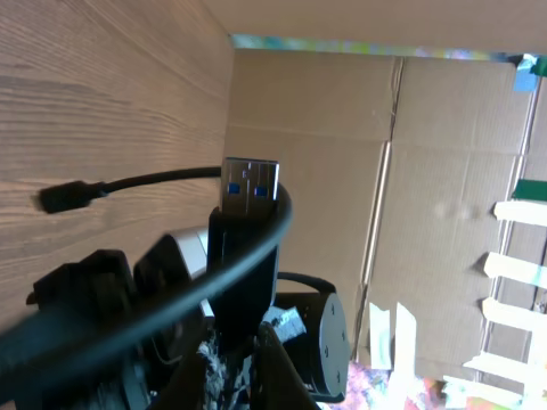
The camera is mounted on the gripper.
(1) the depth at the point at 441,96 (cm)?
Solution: 93.6
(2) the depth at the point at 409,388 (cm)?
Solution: 100.2
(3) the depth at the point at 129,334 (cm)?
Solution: 9.5
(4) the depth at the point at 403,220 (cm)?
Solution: 97.0
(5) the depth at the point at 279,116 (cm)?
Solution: 100.6
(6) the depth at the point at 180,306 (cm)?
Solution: 9.2
